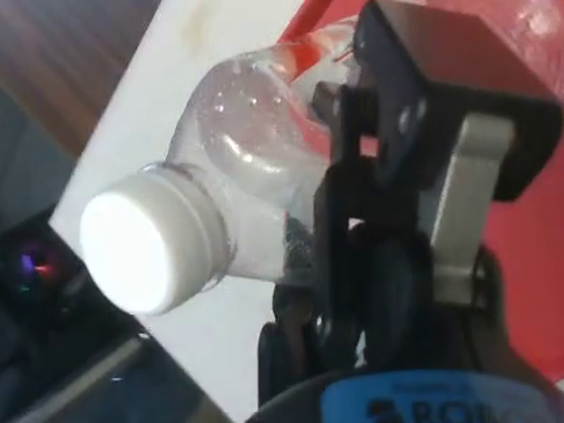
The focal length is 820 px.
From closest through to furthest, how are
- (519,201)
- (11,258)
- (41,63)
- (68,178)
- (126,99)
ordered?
1. (519,201)
2. (126,99)
3. (41,63)
4. (11,258)
5. (68,178)

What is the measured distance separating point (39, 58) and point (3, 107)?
132.9 cm

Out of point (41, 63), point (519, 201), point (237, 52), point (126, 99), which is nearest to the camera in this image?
point (519, 201)

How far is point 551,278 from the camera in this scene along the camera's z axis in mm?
478

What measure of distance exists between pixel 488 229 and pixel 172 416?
5.569 feet

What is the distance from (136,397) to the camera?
2.11 meters

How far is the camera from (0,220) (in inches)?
83.14

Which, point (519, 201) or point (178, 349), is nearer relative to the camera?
point (519, 201)

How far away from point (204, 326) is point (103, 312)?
97.4cm

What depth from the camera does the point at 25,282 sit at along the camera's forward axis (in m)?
1.46

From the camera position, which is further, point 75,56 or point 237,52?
point 75,56

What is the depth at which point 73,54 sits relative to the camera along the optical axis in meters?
0.66

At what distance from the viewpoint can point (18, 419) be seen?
5.114 ft

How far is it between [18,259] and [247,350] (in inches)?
37.54

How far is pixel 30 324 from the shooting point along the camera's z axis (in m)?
1.42

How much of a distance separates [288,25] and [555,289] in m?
0.22

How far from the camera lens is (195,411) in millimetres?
1820

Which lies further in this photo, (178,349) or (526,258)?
(178,349)

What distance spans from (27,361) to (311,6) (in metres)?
1.12

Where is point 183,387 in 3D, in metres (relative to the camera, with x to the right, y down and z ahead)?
(-0.240, 0.429, 1.985)

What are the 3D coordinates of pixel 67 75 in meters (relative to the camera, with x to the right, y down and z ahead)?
(-0.174, -0.110, 0.669)

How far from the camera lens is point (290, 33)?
0.49 metres

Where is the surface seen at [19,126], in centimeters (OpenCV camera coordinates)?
(-61.4, -19.8, 192.2)
